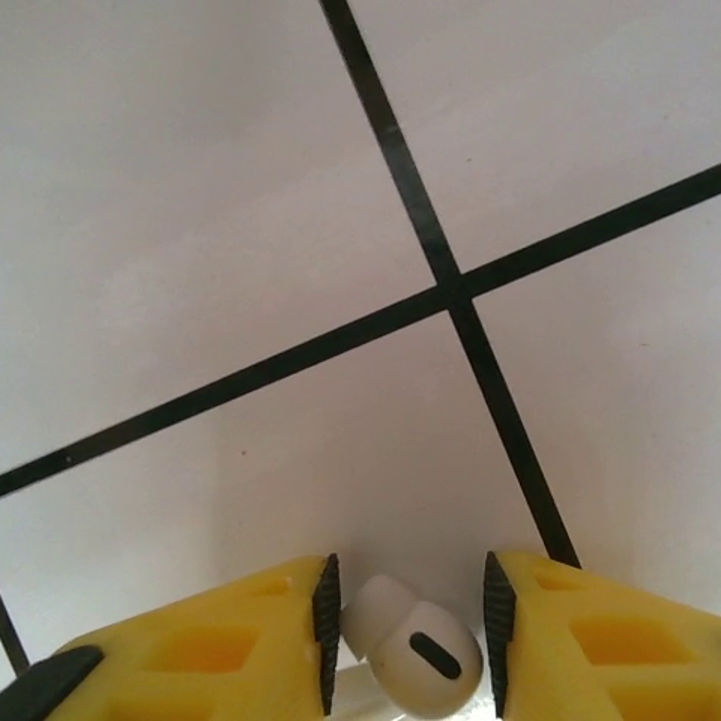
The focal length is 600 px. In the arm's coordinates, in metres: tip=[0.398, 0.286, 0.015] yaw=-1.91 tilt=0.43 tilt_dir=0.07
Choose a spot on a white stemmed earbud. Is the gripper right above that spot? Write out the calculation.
White stemmed earbud: at (424, 654)
Going straight down, the gripper lands at: (412, 585)
Gap right in the image: about 0.003 m
Gap up in the image: about -0.008 m
Image right, in the arm's axes = (cos(yaw), sin(yaw)) = (cos(-1.91), sin(-1.91)) = (-0.333, -0.943)
Image up, in the arm's axes = (-sin(yaw), cos(yaw)) = (0.943, -0.333)
Move = gap right * image right + gap up * image up = 0.003 * (-0.333, -0.943) + (-0.008) * (0.943, -0.333) = (-0.009, 0.000) m
New position = tip + move = (0.398, 0.286) + (-0.009, 0.000) = (0.389, 0.286) m
Length of the move = sqrt((-0.009)^2 + 0.000^2) = 0.009 m
Lined up (within 0.02 m)? 0.009 < 0.02, so yes
